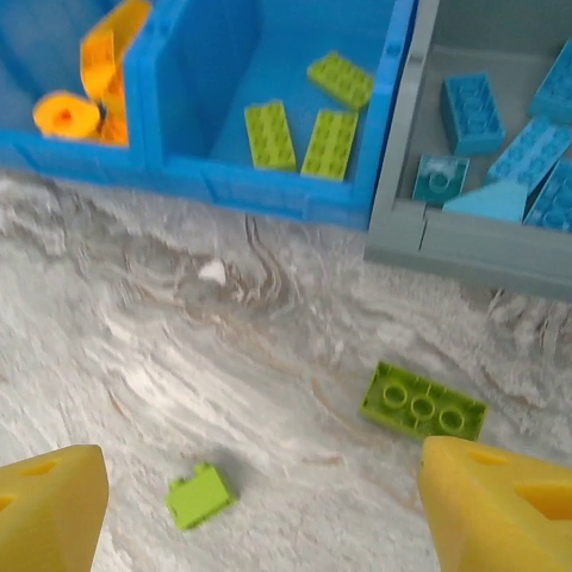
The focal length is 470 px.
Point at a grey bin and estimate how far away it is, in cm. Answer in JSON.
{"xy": [505, 38], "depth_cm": 37.8}
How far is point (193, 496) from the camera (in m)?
0.24
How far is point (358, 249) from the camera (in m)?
0.33
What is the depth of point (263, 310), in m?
0.32
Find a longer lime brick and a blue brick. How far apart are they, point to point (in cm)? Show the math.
Longer lime brick: pixel (404, 402), depth ≈ 26.1 cm
Blue brick: pixel (566, 88), depth ≈ 33.9 cm
Difference in the image plane ≈ 25.6 cm
Depth difference = 33.9 − 26.1 = 7.8 cm
Distance = √(difference in the image plane² + depth difference²) = √(25.6² + 7.8²) = 26.8 cm
